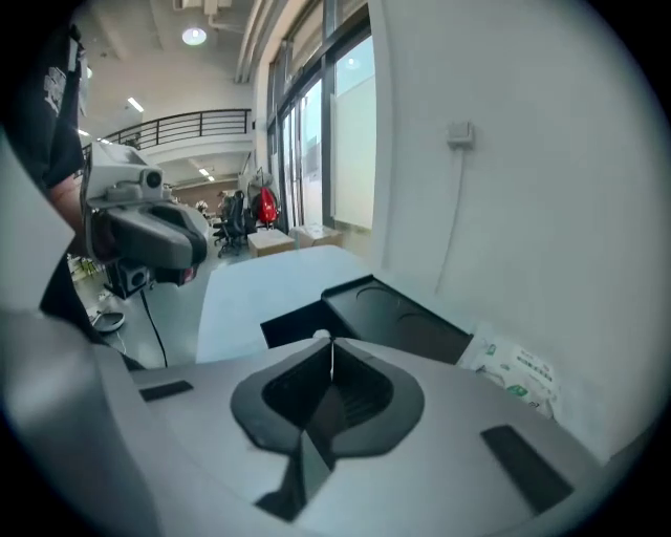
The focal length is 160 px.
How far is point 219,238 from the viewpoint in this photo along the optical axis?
3.070 metres

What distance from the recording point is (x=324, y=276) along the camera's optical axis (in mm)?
547

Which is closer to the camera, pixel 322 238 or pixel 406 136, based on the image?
pixel 406 136

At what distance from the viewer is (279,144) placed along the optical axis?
7.776 ft

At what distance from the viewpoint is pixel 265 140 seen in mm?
2914

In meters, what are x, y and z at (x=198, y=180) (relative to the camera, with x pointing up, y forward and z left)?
(2.600, 3.675, 4.271)

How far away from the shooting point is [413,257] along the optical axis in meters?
0.640

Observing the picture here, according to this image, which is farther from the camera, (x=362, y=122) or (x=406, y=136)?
(x=362, y=122)

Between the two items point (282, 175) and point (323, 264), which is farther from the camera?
point (282, 175)

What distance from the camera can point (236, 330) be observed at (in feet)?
1.009

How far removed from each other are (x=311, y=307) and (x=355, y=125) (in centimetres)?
146.5

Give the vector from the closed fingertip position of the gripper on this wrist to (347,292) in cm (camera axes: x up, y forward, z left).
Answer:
(-0.6, 22.3, -3.2)

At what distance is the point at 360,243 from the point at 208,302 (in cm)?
135.3

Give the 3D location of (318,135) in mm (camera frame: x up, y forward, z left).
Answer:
(1434, 1479, 196)

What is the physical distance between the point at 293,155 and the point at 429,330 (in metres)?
2.573

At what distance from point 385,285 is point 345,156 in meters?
1.390

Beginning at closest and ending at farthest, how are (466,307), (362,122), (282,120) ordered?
1. (466,307)
2. (362,122)
3. (282,120)

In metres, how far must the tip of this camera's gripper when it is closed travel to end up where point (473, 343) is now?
0.412

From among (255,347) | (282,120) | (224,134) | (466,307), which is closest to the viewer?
(255,347)

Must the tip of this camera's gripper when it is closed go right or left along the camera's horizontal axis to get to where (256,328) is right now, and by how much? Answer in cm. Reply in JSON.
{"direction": "left", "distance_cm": 17.1}

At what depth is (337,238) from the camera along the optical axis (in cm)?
123.2

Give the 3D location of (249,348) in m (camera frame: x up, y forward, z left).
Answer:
(-0.168, 0.270, 0.172)

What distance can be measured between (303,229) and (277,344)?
1.235 meters

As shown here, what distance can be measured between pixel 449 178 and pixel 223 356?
2.593 feet

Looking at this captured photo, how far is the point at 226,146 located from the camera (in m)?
3.161

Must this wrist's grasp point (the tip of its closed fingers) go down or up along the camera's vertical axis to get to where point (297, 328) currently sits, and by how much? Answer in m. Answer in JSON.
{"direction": "down", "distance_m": 0.076}

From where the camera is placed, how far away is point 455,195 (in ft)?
1.428
